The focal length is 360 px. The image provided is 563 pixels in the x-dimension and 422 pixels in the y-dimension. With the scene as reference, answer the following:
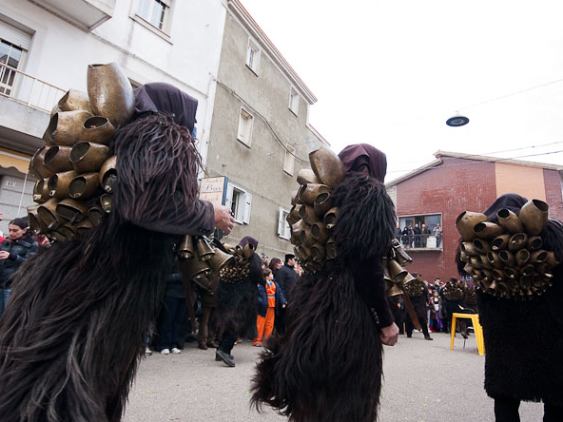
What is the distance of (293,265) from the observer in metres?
9.40

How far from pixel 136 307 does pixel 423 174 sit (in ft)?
95.5

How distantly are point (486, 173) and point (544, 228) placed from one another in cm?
2565

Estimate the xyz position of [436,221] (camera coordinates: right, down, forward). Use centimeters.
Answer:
(1094, 80, 2661)

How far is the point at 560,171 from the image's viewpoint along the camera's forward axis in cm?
2498

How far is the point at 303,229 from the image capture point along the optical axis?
2.29 meters

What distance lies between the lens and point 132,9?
11.4 m

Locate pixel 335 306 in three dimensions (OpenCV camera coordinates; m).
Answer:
(0.30, 0.53, 2.04)

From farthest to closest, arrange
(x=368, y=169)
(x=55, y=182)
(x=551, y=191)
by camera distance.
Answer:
(x=551, y=191), (x=368, y=169), (x=55, y=182)

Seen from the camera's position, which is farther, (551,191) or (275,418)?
(551,191)

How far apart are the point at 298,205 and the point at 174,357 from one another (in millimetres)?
4679

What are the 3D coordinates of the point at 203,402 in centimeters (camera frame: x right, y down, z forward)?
(-80, 197, 364)

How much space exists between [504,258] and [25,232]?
5.81 metres

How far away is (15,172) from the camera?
8.70 metres

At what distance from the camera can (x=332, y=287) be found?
211 cm

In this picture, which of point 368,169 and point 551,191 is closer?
point 368,169

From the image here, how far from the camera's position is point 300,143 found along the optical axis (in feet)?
66.4

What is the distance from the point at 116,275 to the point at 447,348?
34.2 ft

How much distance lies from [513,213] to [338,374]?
181cm

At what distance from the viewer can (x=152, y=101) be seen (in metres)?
1.74

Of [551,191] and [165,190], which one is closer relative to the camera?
[165,190]

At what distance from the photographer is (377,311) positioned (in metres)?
2.07

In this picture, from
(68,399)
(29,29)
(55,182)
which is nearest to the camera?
(68,399)
